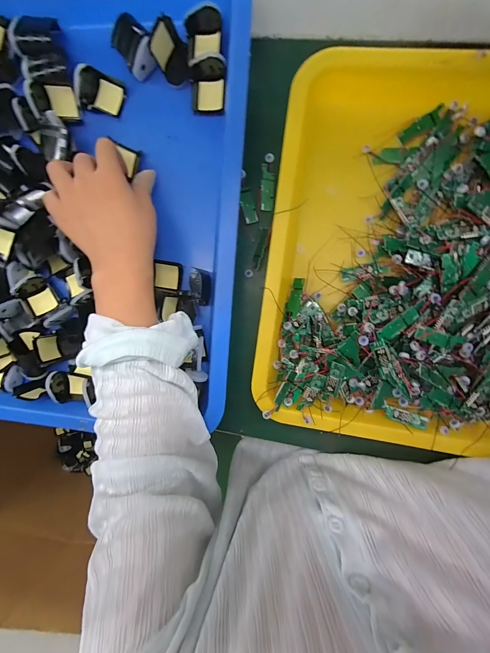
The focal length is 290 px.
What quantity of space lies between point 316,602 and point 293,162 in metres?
0.323

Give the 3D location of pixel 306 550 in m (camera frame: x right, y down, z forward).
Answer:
(0.044, 0.161, 0.205)

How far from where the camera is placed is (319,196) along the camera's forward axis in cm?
27.7

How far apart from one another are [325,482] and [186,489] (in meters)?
0.128

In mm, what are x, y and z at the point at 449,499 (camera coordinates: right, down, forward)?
(149, 126, 209)

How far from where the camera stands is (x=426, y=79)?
0.242m

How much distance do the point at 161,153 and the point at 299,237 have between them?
166 mm

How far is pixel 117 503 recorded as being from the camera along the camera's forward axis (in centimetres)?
21.4

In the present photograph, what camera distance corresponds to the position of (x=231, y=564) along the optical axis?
20.7 cm

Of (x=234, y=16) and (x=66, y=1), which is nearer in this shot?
(x=234, y=16)

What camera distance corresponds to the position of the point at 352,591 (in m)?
0.183

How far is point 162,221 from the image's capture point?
0.979ft

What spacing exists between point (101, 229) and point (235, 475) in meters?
0.271

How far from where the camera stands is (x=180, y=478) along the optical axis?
252 millimetres

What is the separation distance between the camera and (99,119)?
0.297 m

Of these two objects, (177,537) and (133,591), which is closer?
(133,591)

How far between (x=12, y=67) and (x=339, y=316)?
0.422m

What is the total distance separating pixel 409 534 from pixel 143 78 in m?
0.463

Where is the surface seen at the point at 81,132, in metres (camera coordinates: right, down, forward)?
(-0.173, -0.207, 0.304)

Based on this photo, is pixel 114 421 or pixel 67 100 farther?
pixel 67 100

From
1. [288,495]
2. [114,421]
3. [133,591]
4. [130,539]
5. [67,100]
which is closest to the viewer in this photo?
[133,591]

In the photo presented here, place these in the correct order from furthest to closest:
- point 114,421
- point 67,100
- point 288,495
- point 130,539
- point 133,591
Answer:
point 67,100
point 288,495
point 114,421
point 130,539
point 133,591

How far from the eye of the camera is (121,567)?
0.192m
